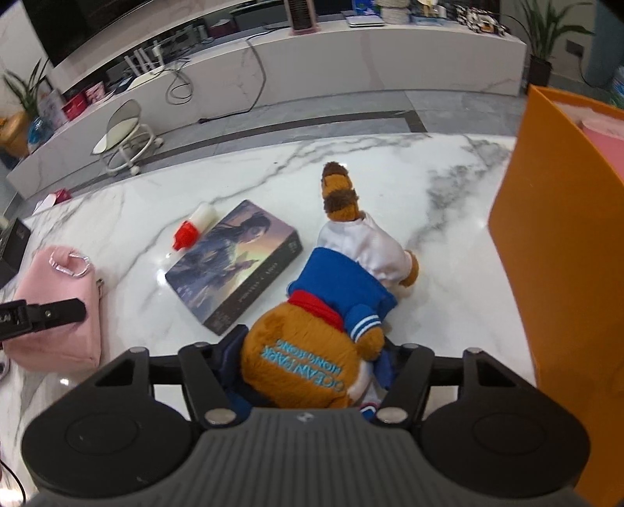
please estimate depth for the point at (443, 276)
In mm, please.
182 mm.

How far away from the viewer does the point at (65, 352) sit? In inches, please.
6.2 in.

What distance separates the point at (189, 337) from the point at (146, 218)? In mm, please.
154 mm.

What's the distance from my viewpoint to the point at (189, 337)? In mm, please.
192 mm.

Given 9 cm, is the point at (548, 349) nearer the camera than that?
No.

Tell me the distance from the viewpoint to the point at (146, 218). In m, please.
0.274 m.

